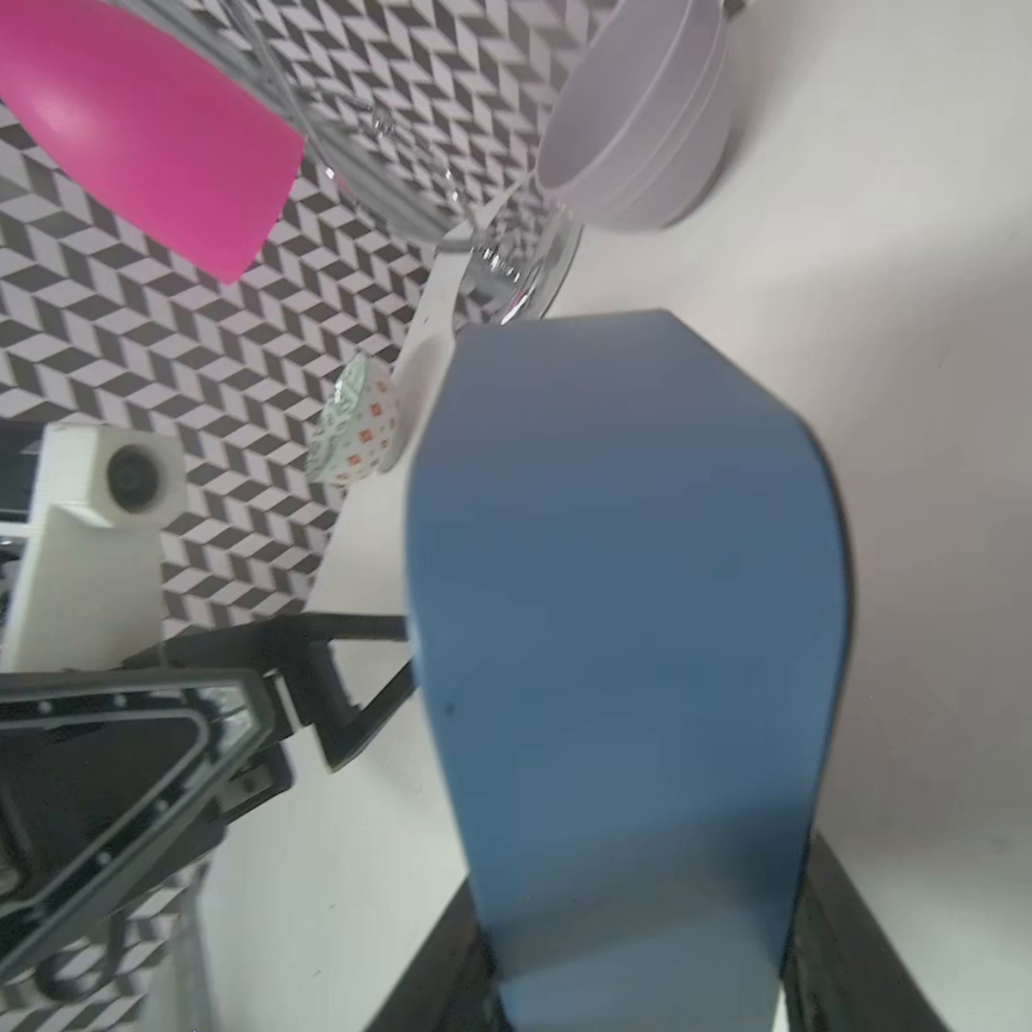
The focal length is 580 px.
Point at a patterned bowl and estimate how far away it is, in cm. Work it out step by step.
Position in the image: (352, 442)
Endpoints: (339, 485), (385, 366)
Span in pixels = √((385 - 339)² + (485 - 366)²) = 128 px
Actual span ≈ 10.3 cm
Distance = focal length × actual span / span in pixels = 580 × 10.3 / 128 = 46.7 cm
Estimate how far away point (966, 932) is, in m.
0.129
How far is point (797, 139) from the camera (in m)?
0.260
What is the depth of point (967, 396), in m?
0.169
